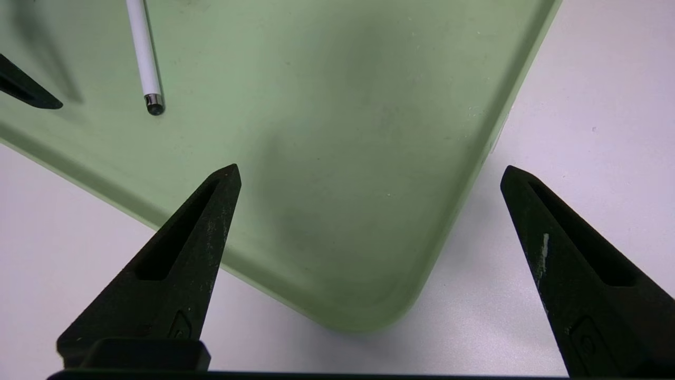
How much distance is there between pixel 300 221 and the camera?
7.08 inches

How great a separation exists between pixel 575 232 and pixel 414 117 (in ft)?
0.334

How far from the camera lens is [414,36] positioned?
0.175 meters

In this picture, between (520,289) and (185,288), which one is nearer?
(185,288)

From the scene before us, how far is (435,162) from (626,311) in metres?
0.112

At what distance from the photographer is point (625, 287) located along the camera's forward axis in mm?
71

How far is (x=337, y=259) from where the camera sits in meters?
0.176

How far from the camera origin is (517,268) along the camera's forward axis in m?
0.162

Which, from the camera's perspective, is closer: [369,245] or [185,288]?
[185,288]

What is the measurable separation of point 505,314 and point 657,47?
5.62 inches

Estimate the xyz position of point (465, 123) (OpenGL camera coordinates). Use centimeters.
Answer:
(6.2, 3.4, -16.8)

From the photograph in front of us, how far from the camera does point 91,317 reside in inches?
2.36

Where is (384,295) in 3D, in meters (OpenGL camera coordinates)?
(0.022, -0.052, -0.171)

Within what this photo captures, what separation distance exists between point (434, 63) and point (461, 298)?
0.386 feet

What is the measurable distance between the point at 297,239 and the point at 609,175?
0.503ft

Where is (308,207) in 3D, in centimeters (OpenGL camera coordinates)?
(-1.7, -0.8, -18.0)

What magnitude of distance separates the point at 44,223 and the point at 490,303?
0.859 ft

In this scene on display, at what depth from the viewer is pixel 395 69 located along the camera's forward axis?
0.575 ft

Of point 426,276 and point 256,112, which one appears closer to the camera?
point 426,276

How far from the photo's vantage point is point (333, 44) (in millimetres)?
182

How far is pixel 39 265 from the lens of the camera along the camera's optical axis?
0.208 meters
